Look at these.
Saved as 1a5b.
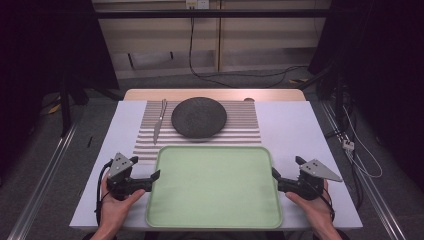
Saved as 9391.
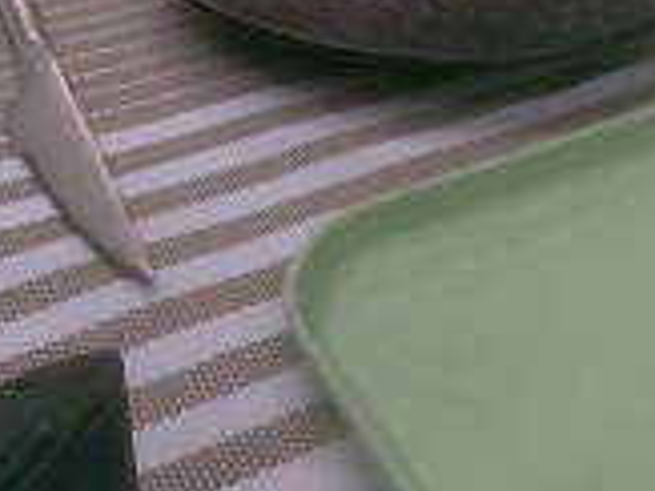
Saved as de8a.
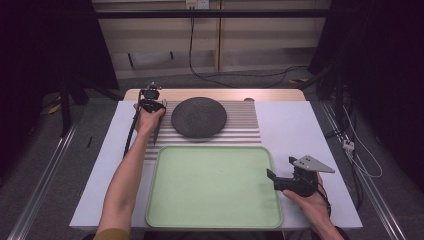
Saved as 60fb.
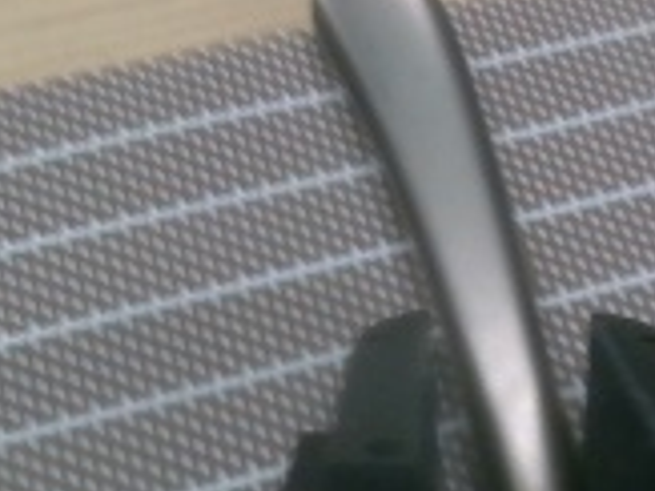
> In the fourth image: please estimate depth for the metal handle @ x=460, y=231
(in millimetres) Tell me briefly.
Roughly 113 mm.
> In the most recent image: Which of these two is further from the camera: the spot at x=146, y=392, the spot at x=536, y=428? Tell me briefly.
The spot at x=146, y=392 is the more distant one.
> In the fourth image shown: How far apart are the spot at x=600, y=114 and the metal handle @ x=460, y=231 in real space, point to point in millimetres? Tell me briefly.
About 31 mm apart.
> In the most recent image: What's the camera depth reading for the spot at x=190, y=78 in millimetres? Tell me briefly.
Its depth is about 130 mm.
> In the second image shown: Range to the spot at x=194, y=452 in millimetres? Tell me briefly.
The spot at x=194, y=452 sits about 180 mm away.
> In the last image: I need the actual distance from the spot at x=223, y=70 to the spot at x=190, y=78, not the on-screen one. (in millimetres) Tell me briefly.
About 5 mm, straight-line.
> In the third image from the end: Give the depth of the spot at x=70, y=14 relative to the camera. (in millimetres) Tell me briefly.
331 mm.
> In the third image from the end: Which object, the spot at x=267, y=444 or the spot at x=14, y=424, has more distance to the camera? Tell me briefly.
The more distant is the spot at x=267, y=444.
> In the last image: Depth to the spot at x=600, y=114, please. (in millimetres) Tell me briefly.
It's about 125 mm away.
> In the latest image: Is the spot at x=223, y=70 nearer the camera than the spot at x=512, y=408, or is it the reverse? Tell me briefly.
The nearer one is the spot at x=512, y=408.
